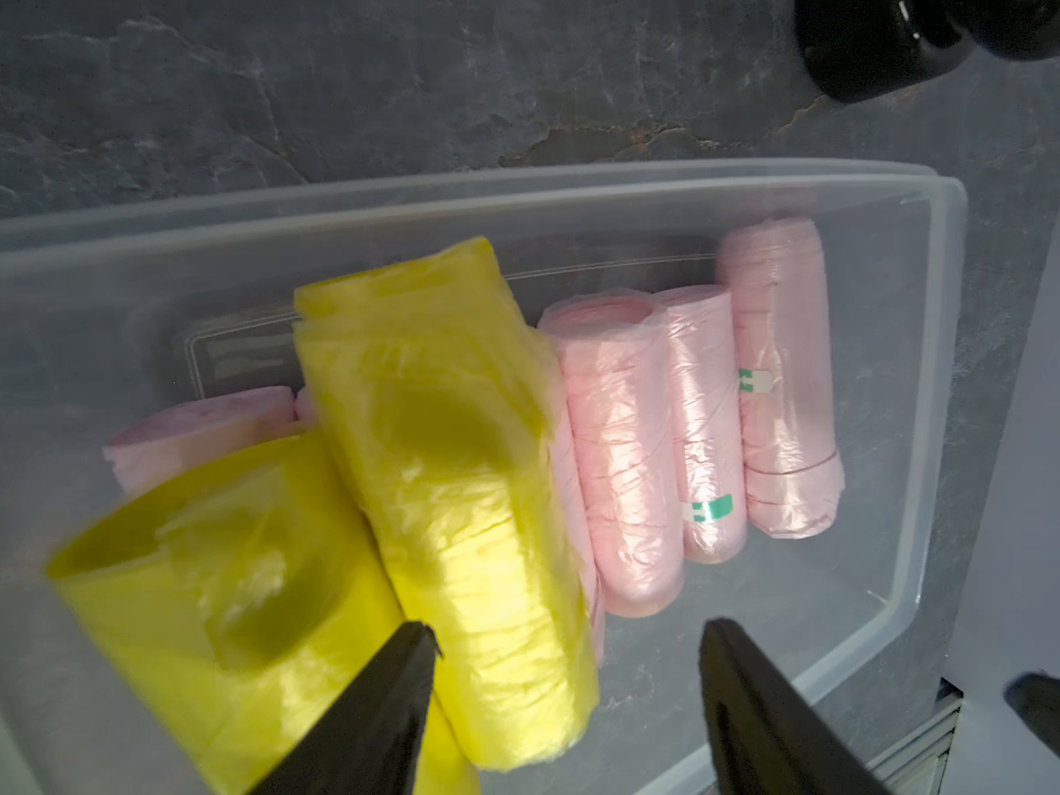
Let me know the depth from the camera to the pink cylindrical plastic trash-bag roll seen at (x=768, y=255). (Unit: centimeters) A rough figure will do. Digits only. 20
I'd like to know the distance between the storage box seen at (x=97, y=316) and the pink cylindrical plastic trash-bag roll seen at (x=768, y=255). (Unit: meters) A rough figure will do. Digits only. 0.25
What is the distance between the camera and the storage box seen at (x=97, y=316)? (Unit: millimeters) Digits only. 140
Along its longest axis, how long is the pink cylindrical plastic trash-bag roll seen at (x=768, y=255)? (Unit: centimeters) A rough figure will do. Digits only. 14
